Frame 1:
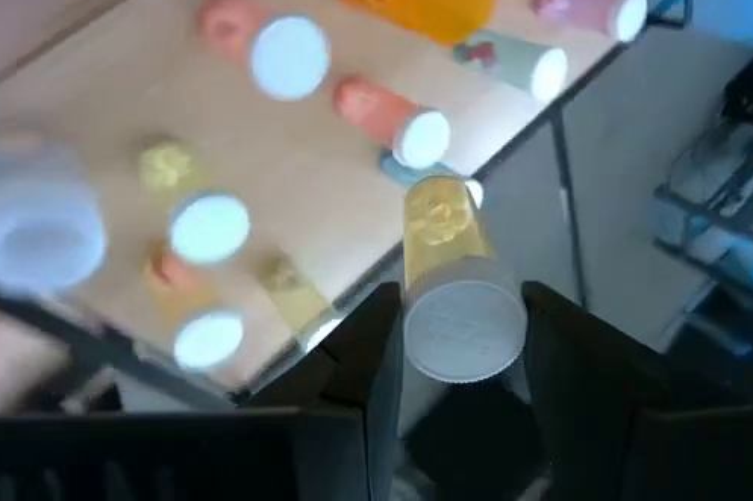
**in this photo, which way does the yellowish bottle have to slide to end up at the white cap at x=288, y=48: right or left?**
left

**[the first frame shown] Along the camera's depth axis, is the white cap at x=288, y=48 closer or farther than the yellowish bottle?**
farther

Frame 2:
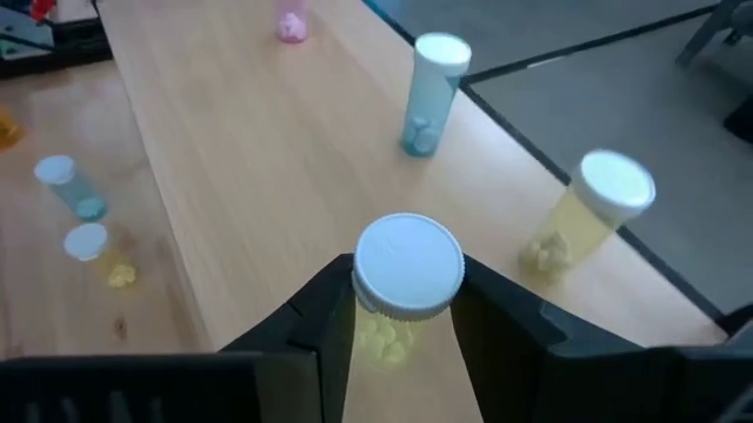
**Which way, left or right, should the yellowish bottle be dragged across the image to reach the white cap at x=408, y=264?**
left

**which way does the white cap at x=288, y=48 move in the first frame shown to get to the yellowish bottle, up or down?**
down

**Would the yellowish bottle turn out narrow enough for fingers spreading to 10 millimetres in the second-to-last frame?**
No.

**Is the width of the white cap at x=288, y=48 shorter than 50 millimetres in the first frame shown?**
Yes.

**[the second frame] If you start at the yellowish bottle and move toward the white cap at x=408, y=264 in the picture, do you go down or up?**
down

